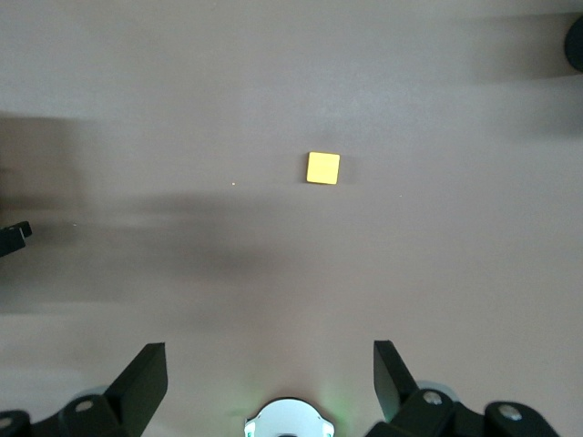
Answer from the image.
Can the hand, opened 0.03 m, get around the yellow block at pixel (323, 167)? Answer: nope
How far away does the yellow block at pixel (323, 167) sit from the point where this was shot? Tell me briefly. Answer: Somewhere near 0.584 m.
